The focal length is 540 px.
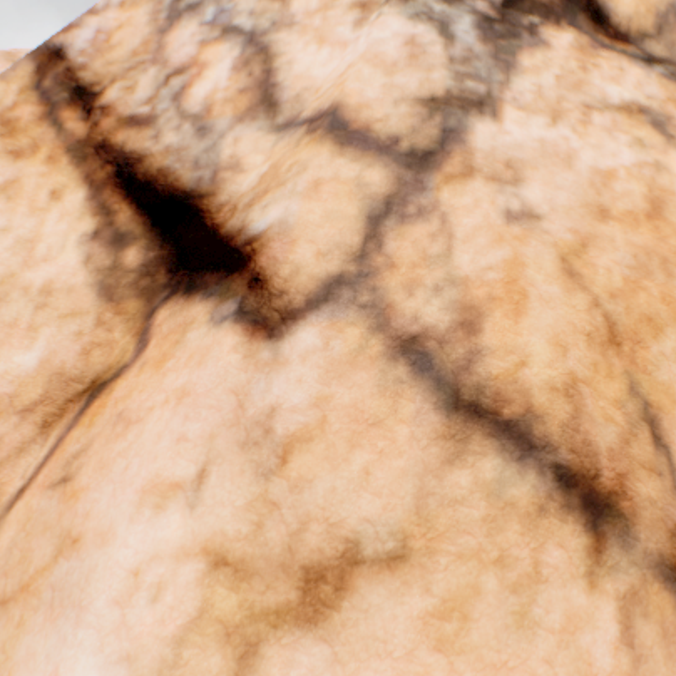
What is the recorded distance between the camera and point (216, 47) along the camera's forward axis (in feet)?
13.6

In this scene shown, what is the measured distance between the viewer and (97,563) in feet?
6.65

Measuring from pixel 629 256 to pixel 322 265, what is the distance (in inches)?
66.1

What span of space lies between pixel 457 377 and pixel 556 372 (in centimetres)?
48

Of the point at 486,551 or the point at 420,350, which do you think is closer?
the point at 486,551

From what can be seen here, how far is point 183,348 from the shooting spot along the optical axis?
266 cm

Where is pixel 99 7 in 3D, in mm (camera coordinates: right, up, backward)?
(-1728, 2415, -4528)

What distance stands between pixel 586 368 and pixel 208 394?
173 cm

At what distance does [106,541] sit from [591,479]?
197 cm

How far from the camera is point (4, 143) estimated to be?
3.92 metres

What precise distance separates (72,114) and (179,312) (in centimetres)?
201

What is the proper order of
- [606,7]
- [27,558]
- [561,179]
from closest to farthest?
[27,558], [561,179], [606,7]

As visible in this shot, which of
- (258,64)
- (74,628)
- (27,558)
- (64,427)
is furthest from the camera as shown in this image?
(258,64)

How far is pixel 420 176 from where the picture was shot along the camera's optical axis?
9.90 ft

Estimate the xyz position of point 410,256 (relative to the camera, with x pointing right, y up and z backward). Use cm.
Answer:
(38, 39, -271)

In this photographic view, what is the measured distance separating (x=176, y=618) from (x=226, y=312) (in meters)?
1.34

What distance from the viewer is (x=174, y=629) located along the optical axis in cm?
183

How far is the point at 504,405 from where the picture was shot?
225 cm

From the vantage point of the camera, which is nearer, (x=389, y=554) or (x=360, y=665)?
(x=360, y=665)

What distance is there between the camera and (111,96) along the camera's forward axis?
4.11 metres

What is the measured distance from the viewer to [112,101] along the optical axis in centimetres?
408

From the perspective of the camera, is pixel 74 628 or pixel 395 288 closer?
pixel 74 628

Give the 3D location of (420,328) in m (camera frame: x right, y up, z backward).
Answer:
(0.39, 0.03, -2.48)
